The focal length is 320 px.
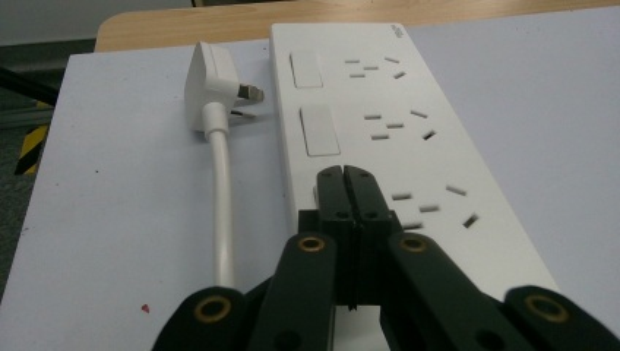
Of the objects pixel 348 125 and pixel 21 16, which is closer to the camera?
pixel 348 125

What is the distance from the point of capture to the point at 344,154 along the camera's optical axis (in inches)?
5.31

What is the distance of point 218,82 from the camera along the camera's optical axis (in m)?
0.145

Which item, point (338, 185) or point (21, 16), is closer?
point (338, 185)

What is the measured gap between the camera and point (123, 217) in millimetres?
138

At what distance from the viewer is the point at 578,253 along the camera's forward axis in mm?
142

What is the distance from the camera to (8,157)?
896 mm

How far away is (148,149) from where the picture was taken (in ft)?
0.527

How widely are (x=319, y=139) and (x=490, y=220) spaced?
75 millimetres

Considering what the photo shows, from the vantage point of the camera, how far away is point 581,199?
0.160m

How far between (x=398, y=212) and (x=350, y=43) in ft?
0.376

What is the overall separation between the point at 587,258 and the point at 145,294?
0.617 feet

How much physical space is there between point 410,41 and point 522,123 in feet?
0.278

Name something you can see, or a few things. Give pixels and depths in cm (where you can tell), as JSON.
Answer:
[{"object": "white power strip", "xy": [410, 146], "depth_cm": 14.0}, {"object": "cable", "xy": [221, 204]}]

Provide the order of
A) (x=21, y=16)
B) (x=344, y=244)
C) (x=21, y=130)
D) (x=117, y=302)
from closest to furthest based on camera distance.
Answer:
(x=344, y=244)
(x=117, y=302)
(x=21, y=130)
(x=21, y=16)

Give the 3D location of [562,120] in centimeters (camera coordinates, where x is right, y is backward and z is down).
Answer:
(15.7, -19.6, -3.4)

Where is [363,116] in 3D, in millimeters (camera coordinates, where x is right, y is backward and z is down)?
(25, -150, -28)

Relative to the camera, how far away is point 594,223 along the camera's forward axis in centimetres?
15.3
